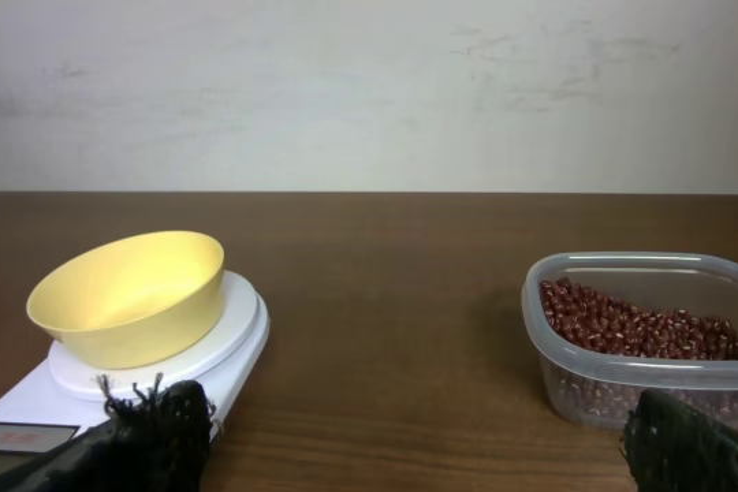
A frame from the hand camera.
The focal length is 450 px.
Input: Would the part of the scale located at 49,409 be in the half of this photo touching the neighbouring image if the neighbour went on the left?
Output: yes
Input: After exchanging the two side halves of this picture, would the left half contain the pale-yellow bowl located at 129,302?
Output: no
